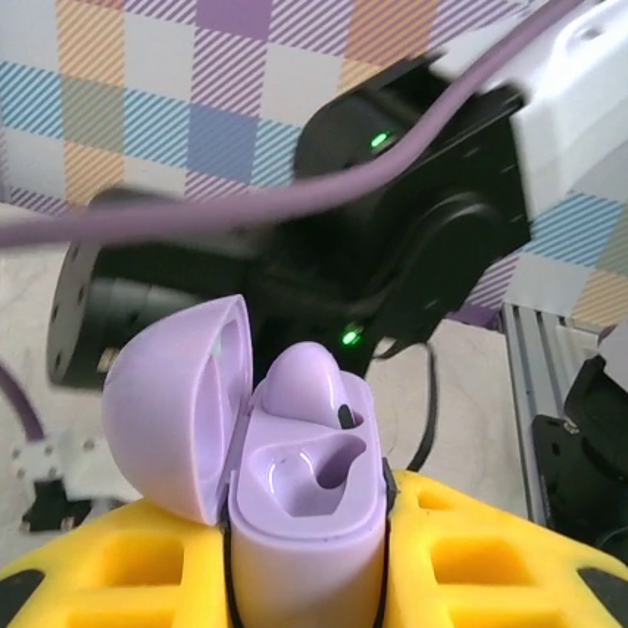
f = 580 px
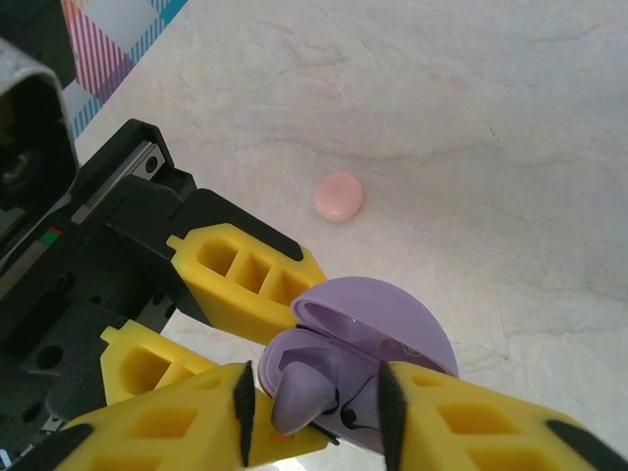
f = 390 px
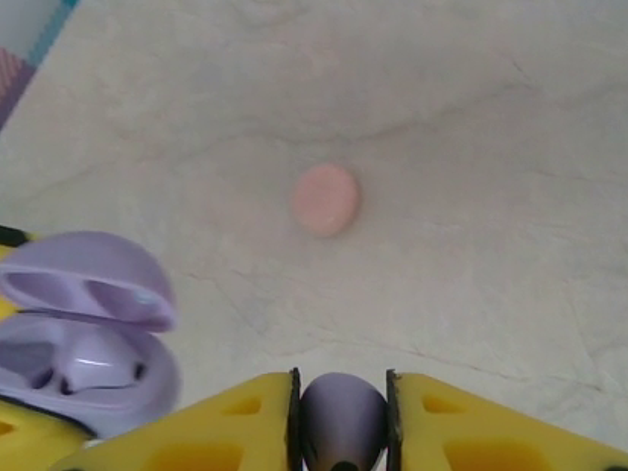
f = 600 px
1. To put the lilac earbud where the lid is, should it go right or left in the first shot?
Left
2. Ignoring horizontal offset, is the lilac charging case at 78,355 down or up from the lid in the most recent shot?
Down
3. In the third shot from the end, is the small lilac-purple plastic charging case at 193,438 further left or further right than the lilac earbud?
Left
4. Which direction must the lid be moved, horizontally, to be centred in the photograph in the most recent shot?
Right
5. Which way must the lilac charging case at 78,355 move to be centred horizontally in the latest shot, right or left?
Right
